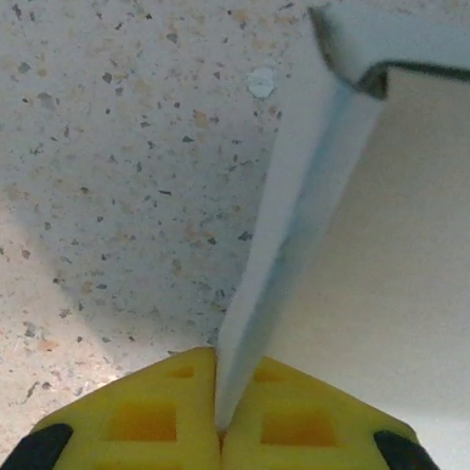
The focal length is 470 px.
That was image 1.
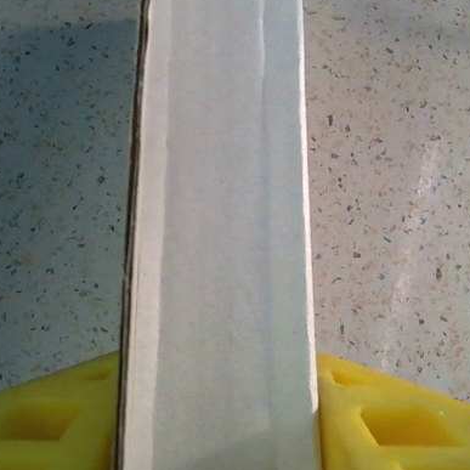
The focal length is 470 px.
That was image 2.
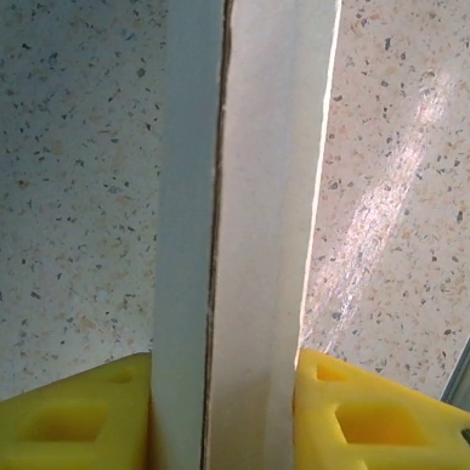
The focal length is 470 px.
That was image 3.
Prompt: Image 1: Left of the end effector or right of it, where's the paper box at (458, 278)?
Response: Right.

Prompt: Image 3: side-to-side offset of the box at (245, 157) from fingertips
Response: Right: 0.3 cm.

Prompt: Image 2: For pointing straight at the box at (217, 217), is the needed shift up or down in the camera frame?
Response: Up.

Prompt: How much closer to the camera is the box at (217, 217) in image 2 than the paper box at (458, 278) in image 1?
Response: 4.0 cm.

